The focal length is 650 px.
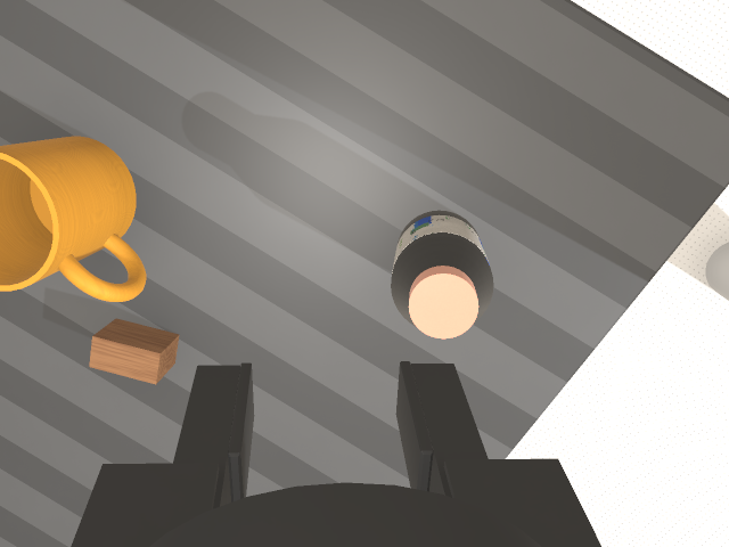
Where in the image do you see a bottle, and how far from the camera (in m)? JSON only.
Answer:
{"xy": [441, 275], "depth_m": 0.284}

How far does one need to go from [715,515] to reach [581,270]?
3.204 ft

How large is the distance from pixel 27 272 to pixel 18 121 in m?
0.11

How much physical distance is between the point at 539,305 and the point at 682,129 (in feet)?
0.39

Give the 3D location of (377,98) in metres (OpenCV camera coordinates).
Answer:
(0.007, -0.097, 0.364)

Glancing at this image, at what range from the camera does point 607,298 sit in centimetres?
38.3

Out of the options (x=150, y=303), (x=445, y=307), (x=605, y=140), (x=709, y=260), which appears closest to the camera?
(x=445, y=307)

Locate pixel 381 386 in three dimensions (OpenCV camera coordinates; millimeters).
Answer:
(10, 71, 410)

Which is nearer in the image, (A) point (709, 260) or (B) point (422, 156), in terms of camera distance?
(B) point (422, 156)

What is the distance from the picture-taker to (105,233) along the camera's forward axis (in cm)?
36.1

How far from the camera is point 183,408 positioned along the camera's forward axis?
1.403 feet

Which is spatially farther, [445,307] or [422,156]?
[422,156]

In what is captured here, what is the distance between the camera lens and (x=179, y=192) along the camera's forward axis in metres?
0.39

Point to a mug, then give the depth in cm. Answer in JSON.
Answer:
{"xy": [15, 217], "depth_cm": 37.5}

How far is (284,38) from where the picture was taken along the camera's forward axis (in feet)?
1.18

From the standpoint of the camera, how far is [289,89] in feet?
1.20

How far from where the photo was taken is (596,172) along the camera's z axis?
365 mm

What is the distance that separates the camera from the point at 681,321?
1053 mm

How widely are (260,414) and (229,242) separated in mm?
116

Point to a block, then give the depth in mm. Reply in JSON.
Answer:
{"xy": [133, 351], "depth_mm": 384}
